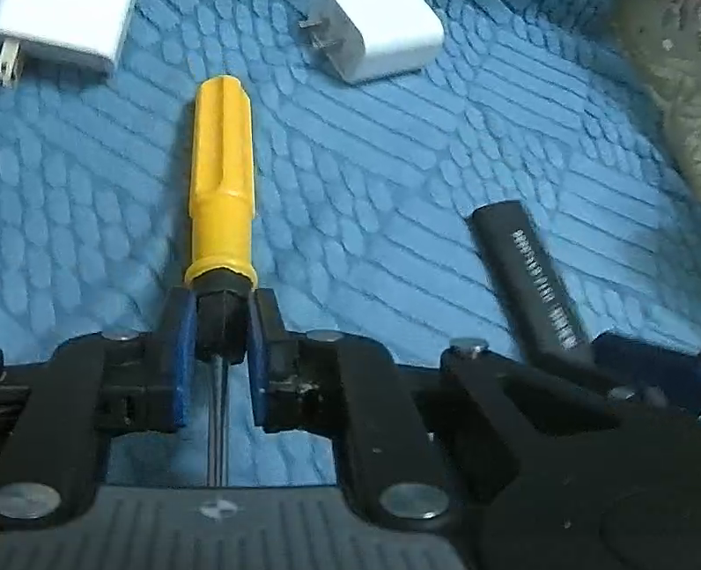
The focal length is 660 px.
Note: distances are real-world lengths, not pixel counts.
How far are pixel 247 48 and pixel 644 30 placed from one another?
0.227 m

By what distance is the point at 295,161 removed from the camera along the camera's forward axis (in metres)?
0.237

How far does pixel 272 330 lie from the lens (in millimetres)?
124

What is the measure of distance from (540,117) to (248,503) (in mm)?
265

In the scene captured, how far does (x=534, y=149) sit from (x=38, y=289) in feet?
0.682

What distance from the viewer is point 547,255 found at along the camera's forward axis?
9.66 inches

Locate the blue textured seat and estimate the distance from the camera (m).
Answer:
[66,216], 0.197 m

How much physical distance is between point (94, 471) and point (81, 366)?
0.026m

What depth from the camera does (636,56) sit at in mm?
339

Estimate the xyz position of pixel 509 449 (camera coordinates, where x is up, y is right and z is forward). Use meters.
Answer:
(-0.020, 0.020, 0.079)

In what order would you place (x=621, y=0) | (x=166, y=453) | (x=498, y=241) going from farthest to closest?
(x=621, y=0), (x=498, y=241), (x=166, y=453)

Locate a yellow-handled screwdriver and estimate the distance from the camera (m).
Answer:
(222,181), 0.187 m

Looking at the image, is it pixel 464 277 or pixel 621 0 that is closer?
pixel 464 277

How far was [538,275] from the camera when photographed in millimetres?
238

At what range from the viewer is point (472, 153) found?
26.9 cm

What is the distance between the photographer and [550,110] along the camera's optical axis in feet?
0.981

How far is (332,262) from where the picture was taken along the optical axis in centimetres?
22.1

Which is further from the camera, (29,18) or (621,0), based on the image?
(621,0)

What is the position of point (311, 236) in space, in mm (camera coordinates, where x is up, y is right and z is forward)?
(16, -13, 222)
